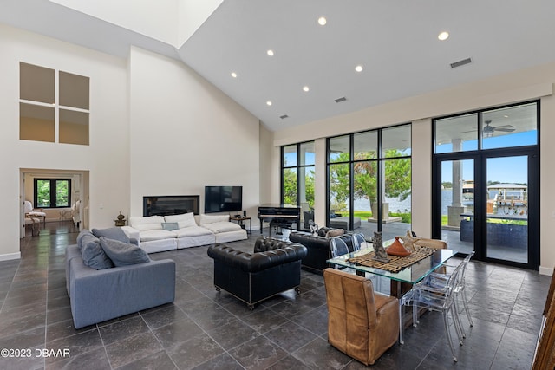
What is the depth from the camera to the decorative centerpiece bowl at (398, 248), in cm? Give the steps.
Edge pixels: (395, 237), (408, 255)
True span across the line of sight ~ 30.4 cm
Span in the image = sqrt((408 - 395)**2 + (255 - 237)**2) = 22 px
Focal length ~ 270 px
Distance = focal length * true span / span in the image = 270 * 30.4 / 22 = 373.1 cm
